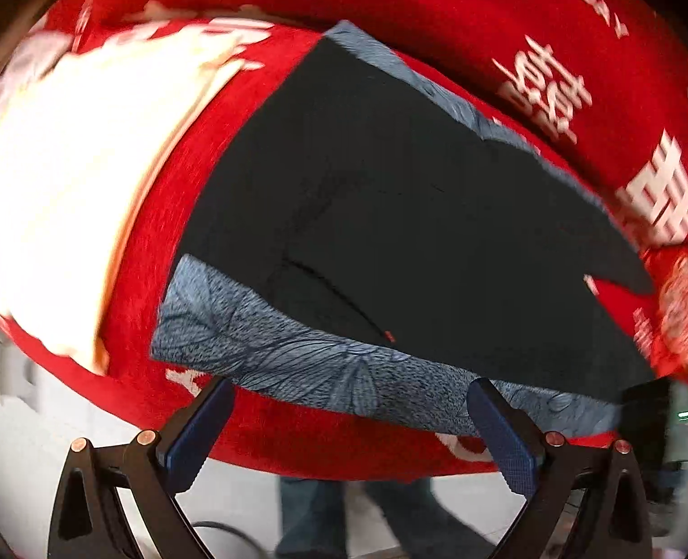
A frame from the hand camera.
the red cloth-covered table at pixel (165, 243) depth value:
15.4 cm.
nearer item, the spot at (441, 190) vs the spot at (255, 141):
The spot at (255, 141).
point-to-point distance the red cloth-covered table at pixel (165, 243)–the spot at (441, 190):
20.7 cm.
